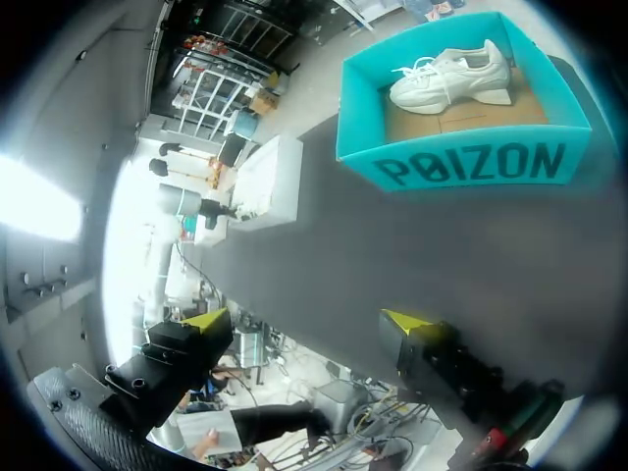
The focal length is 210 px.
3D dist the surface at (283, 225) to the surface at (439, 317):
554 mm
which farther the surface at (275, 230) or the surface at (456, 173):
the surface at (275, 230)
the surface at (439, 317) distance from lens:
285 mm
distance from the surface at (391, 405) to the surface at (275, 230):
1129 mm
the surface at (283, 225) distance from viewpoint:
707 mm
